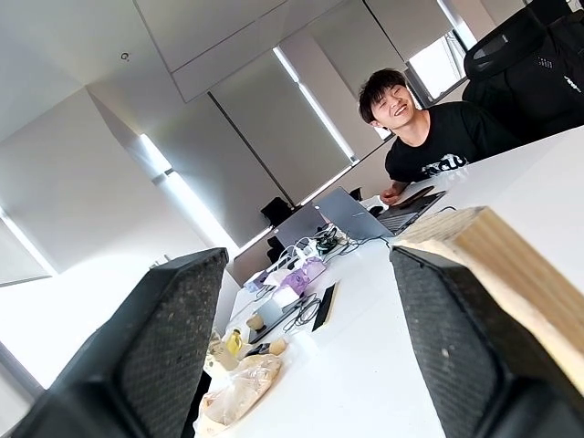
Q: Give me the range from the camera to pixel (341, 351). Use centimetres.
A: 50.4 cm
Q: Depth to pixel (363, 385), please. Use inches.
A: 15.6 in
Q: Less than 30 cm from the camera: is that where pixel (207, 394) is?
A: no
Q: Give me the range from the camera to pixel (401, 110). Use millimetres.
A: 1004 mm
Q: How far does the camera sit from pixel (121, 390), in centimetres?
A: 5.0 cm
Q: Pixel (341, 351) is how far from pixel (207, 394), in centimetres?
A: 35.2 cm
